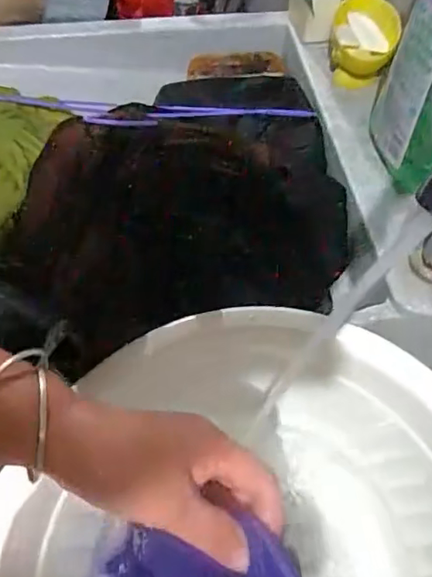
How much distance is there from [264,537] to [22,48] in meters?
0.586

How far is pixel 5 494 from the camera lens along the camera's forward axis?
387mm

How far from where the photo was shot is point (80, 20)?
649mm

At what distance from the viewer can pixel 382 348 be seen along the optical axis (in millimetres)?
423

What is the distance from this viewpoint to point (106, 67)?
0.657 m

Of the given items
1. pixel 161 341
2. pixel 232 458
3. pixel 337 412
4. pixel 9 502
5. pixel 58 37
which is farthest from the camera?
pixel 58 37

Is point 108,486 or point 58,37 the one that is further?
point 58,37

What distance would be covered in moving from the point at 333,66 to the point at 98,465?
1.548 feet

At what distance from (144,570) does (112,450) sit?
0.255 m

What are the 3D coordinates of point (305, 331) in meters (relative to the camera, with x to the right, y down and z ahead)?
(0.072, 0.034, 0.449)

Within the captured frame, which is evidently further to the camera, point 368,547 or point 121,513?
point 368,547

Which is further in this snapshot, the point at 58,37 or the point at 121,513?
the point at 58,37

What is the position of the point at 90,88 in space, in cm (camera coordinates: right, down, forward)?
(-15.5, -24.8, 67.3)

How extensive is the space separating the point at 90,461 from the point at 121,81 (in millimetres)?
522

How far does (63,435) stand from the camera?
275 mm

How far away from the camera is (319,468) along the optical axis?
52.4 centimetres

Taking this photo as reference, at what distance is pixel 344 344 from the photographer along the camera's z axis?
43.1 centimetres

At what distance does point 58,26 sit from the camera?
640 mm

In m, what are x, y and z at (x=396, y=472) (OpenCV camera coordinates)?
(0.156, 0.156, 0.491)

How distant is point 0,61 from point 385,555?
2.116ft

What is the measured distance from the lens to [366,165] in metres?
0.536

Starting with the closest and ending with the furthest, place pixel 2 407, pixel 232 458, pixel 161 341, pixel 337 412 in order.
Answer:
pixel 2 407 → pixel 232 458 → pixel 161 341 → pixel 337 412

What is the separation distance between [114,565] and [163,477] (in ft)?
0.825
